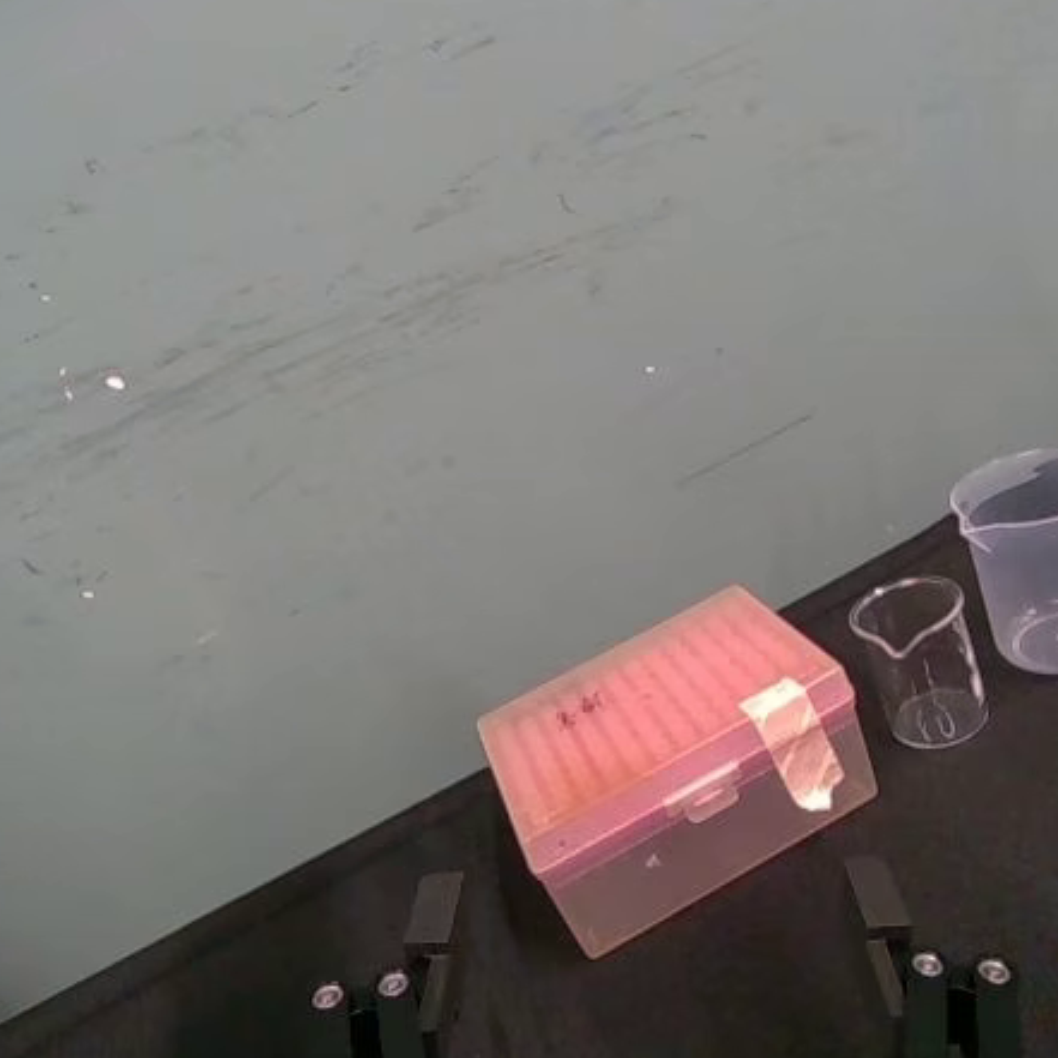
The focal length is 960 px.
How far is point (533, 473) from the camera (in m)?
0.660
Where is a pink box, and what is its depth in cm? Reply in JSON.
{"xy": [675, 771], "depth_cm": 31.2}
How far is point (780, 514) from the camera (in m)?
0.724
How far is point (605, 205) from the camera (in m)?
0.619
